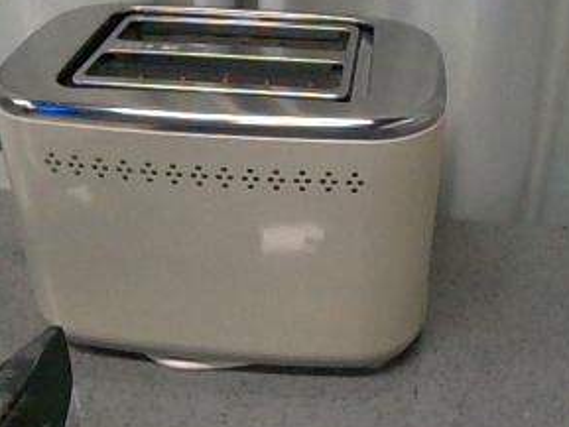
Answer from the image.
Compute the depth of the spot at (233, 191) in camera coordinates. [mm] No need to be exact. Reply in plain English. Around 408 mm.
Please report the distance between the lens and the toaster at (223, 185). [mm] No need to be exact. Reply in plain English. Somewhere near 409 mm.
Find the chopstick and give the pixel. I'd need a view that shows the chopstick, and this one doesn't.
